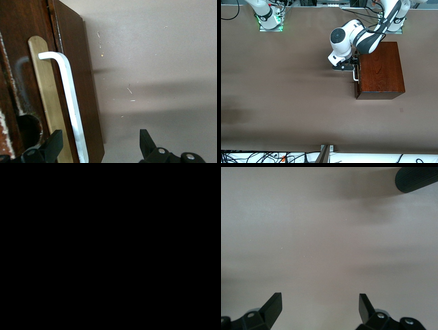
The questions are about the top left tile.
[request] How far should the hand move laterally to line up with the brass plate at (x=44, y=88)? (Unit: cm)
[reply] Left 6.8 cm
